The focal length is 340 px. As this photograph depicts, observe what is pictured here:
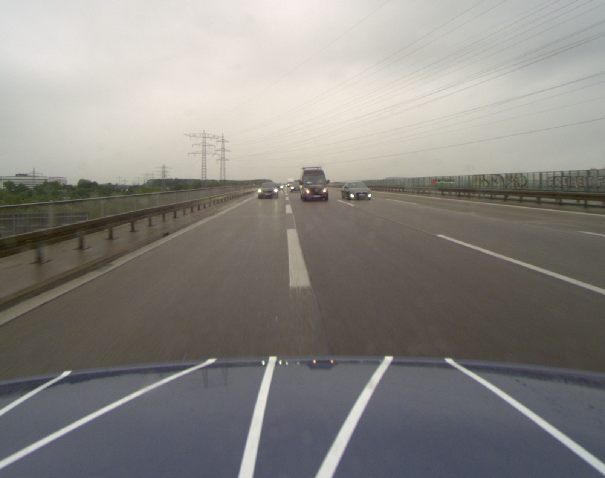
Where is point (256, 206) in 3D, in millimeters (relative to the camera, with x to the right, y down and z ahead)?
(-3145, -2165, 22506)

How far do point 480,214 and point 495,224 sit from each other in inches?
129

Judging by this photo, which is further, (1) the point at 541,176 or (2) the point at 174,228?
(1) the point at 541,176

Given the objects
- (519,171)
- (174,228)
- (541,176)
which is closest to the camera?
(174,228)

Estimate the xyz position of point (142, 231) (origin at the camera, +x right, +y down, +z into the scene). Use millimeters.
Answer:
(-5318, -248, 11021)

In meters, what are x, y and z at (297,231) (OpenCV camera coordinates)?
(-0.22, -0.27, 11.43)

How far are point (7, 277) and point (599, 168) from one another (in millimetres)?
48984

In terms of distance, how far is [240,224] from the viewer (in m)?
13.6

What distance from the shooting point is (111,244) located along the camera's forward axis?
8595 mm

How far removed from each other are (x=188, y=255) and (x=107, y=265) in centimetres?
172

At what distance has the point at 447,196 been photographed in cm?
2711

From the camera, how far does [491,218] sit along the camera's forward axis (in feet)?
44.9

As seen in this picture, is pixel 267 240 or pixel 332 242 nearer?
pixel 332 242

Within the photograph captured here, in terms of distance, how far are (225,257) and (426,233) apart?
19.7 feet

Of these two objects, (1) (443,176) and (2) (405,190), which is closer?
(2) (405,190)

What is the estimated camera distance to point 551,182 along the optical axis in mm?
44564

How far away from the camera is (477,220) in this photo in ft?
43.6

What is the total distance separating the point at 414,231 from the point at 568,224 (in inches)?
202

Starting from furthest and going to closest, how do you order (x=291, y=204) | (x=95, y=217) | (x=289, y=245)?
(x=291, y=204)
(x=95, y=217)
(x=289, y=245)

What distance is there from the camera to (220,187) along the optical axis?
27.8m

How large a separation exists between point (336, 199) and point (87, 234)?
22499mm

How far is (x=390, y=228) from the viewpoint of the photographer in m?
11.6

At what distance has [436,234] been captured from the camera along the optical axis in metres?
10.3
